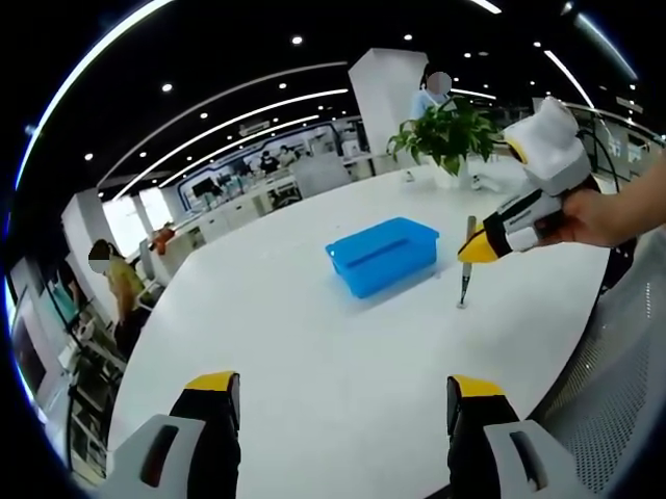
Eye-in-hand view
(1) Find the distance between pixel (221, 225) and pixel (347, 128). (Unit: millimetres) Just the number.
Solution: 4155
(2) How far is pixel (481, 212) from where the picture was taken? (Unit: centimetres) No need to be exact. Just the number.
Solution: 47
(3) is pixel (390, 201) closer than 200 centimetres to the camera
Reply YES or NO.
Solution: YES
